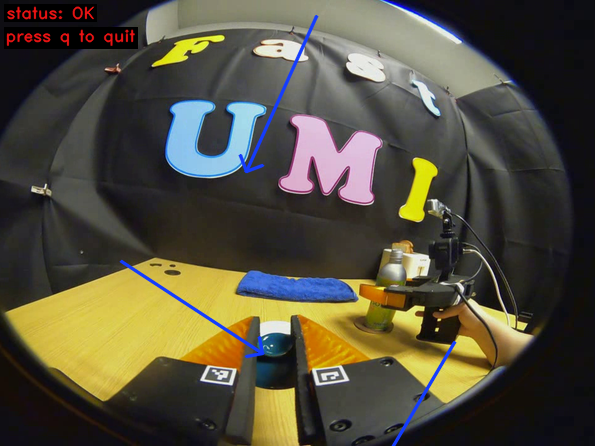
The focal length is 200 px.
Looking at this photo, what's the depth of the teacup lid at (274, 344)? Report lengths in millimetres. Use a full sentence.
The teacup lid at (274, 344) sits 103 mm from the camera.
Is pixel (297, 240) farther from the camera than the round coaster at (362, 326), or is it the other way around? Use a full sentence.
Depth comparison of pixel (297, 240) and the round coaster at (362, 326): the farther is pixel (297, 240).
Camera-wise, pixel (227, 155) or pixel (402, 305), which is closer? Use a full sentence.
Comparing how far pixel (227, 155) and pixel (402, 305) are from the camera, the nearer is pixel (402, 305).
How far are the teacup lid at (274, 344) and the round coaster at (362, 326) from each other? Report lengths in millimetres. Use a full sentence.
The segment joining the teacup lid at (274, 344) and the round coaster at (362, 326) has a length of 347 mm.
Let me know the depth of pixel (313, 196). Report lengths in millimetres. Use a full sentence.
Pixel (313, 196) is at a depth of 651 mm.
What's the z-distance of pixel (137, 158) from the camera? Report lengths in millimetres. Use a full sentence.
The image puts pixel (137, 158) at a depth of 472 mm.
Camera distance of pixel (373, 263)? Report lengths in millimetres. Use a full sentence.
The image puts pixel (373, 263) at a depth of 748 mm.
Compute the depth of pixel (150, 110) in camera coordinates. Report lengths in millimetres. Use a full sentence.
In this image, the depth of pixel (150, 110) is roughly 441 mm.
